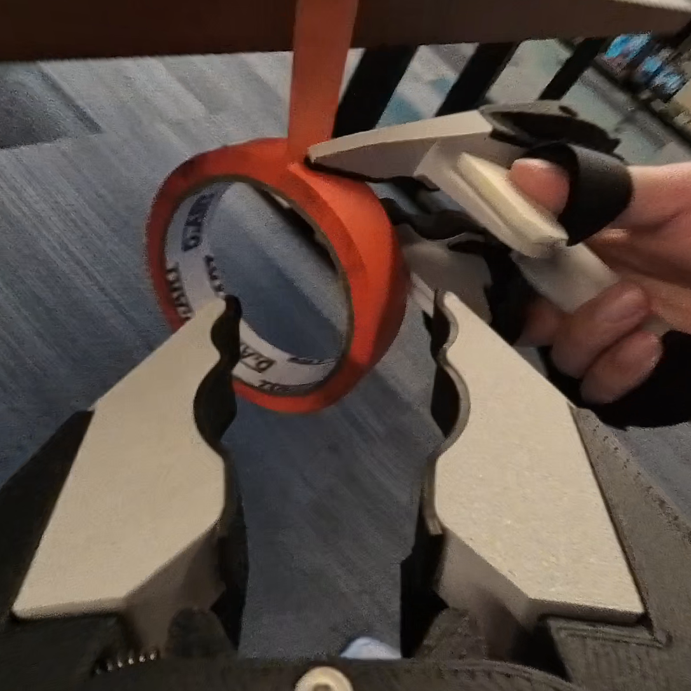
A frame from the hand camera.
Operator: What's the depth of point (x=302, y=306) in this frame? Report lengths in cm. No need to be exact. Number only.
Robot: 112
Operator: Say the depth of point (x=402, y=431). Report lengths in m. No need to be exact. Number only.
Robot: 1.05
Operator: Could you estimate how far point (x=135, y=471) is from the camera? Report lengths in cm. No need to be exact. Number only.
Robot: 8
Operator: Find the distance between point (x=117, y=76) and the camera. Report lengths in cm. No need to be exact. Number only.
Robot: 128
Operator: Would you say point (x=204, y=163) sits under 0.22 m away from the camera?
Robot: yes
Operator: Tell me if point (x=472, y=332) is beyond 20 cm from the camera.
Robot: no
